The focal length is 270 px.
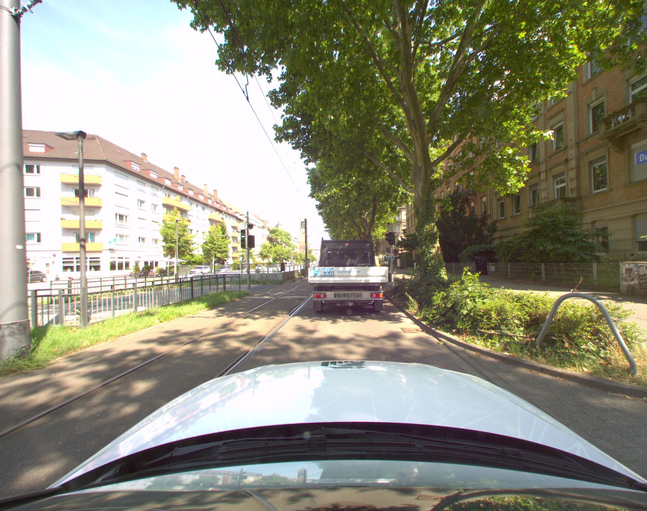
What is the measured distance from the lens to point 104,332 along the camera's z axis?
19.5 feet

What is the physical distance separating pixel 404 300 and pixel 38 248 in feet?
155

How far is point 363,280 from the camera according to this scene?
269 inches

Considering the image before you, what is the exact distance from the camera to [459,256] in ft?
69.6

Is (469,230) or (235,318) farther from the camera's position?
(469,230)

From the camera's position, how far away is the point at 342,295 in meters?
7.32

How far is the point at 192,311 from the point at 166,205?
48.9m

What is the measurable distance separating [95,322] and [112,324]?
17.9 inches

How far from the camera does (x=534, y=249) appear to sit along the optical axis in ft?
40.2

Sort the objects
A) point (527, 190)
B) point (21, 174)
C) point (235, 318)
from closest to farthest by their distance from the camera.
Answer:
1. point (21, 174)
2. point (235, 318)
3. point (527, 190)

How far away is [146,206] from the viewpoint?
44.8 meters

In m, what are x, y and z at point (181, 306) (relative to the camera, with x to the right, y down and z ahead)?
(-4.54, 1.63, 8.94)

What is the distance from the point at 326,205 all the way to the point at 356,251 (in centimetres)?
1720

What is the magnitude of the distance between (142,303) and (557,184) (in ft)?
84.1

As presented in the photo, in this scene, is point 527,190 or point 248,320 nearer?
point 248,320

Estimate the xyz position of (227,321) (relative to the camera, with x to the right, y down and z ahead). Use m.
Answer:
(-2.49, 1.73, 7.21)

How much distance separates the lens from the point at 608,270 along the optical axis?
9.82 m

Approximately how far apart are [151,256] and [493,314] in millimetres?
51225

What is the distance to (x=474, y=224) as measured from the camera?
2518cm

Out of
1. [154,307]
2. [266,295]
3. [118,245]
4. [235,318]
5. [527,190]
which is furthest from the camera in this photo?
[118,245]

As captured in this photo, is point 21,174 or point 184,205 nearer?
point 21,174

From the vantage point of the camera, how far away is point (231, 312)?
8.43 m

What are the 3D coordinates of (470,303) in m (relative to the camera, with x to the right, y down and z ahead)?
(2.82, 0.90, 4.92)
